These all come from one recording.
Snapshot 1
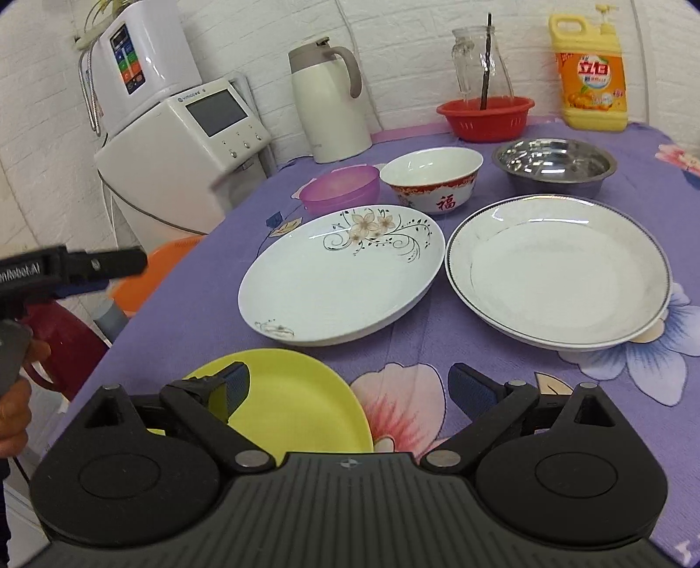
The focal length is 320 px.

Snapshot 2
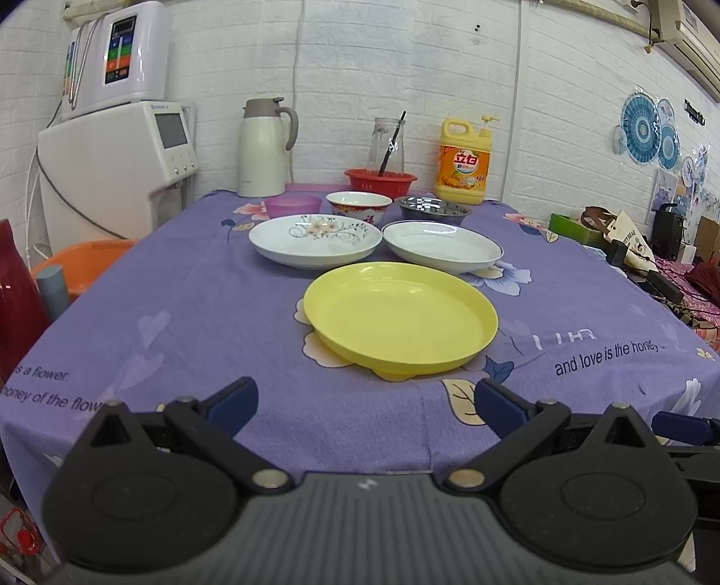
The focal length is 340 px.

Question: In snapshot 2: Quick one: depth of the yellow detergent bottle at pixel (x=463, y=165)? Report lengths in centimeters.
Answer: About 83.0 cm from the camera.

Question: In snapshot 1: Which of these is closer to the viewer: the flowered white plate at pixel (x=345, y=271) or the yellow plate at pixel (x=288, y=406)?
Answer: Going with the yellow plate.

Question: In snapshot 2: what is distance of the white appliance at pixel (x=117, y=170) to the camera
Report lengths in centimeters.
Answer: Roughly 57.9 cm.

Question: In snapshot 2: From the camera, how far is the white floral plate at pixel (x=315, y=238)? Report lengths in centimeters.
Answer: Maybe 49.0 cm.

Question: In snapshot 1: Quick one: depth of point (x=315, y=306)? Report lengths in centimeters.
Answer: I'd estimate 27.2 cm.

